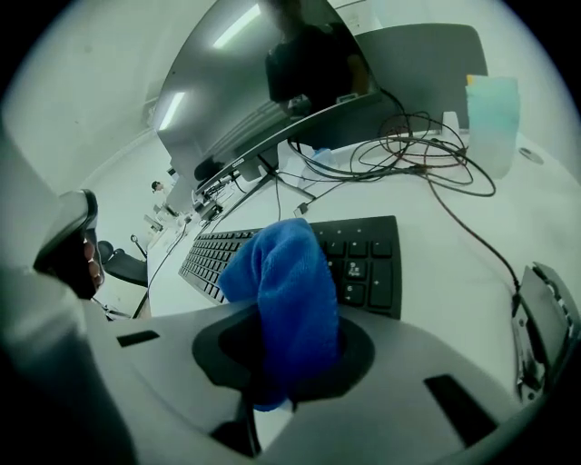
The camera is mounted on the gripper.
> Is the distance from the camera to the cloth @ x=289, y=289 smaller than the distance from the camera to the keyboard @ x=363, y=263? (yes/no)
Yes.
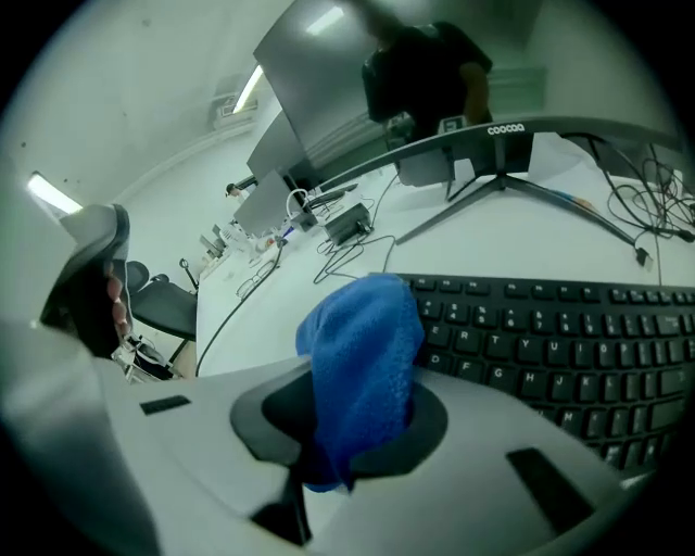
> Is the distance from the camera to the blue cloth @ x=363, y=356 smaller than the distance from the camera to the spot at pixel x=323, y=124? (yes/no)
Yes.
